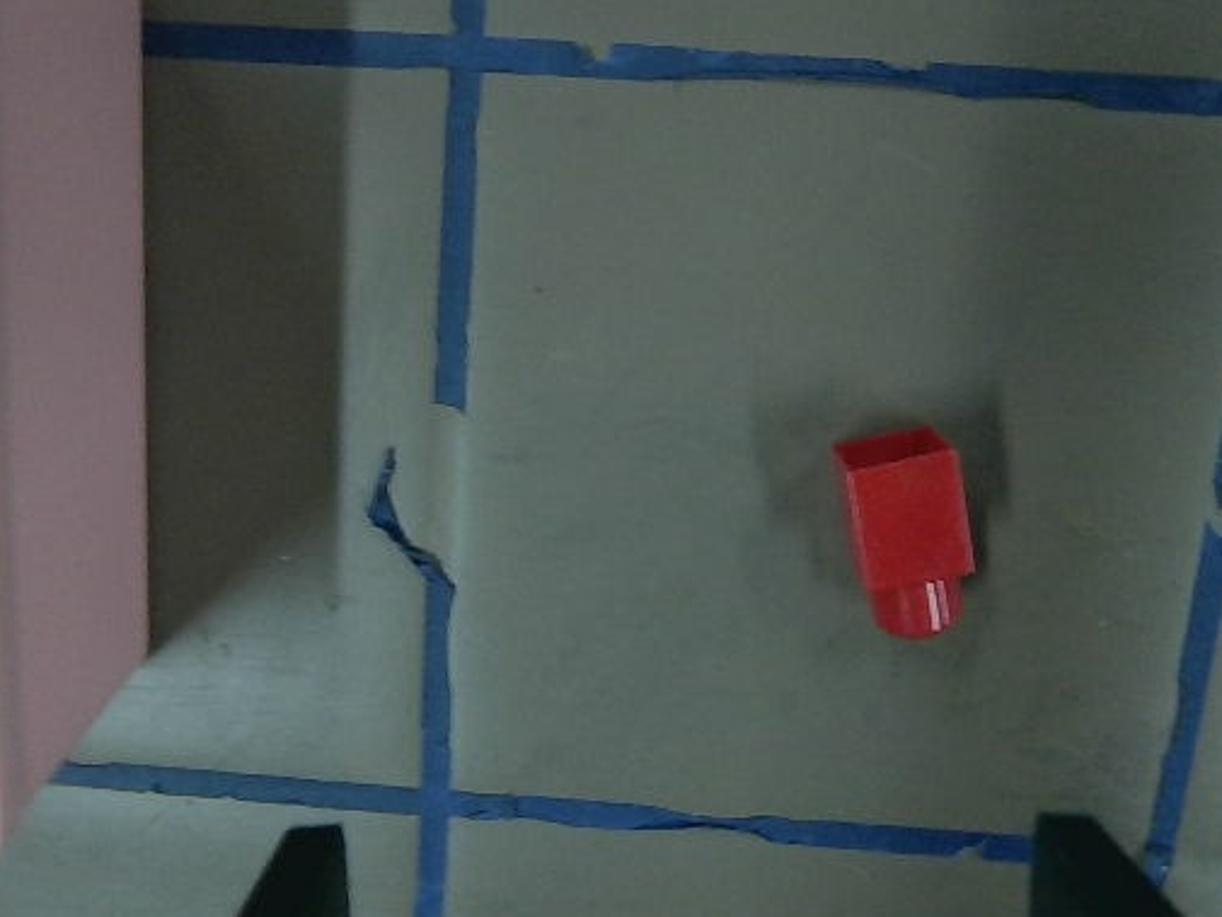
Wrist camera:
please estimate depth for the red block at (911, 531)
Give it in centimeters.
The camera is 31 centimeters from the red block at (911, 531).

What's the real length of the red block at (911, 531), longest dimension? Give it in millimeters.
I'd put the red block at (911, 531) at 60 millimeters.

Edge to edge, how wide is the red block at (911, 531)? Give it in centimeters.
It measures about 3 centimeters.

